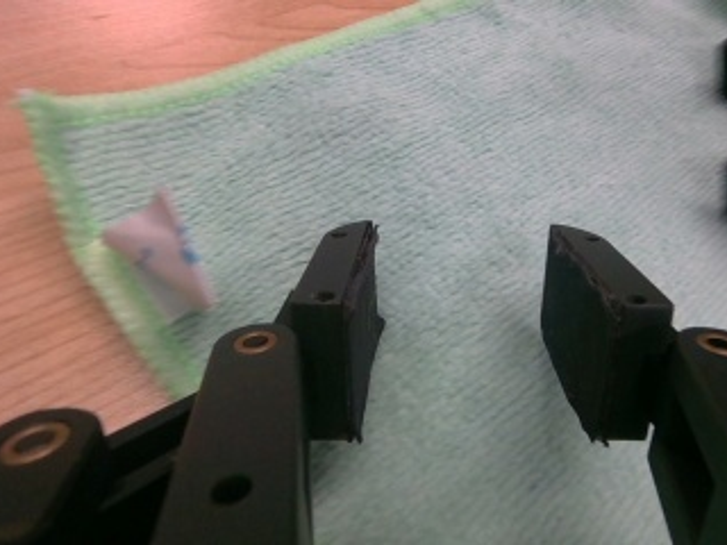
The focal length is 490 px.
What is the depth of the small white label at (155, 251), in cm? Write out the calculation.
Real size ≈ 2.4 cm
Endpoints: (132, 216), (192, 309)
Size in the image = sqrt((192 - 132)^2 + (309 - 216)^2) = 111 px
Distance = focal length * real size / size in the image = 490 * 2.4 / 111 = 10.6 cm
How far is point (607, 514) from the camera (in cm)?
10.2
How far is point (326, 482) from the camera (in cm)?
9.3
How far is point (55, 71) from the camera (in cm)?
12.1
